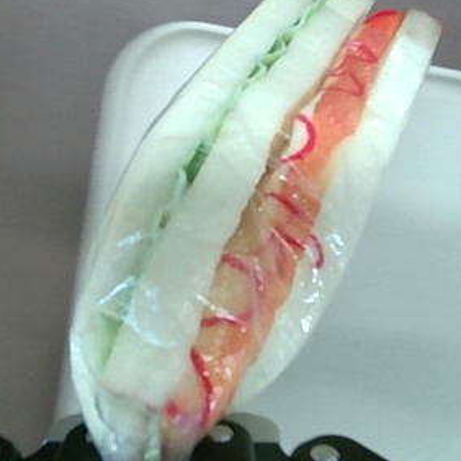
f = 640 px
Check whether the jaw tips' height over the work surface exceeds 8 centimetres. Yes
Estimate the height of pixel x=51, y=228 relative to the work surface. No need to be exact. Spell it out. Zero centimetres
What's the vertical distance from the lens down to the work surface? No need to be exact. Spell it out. Twenty-eight centimetres
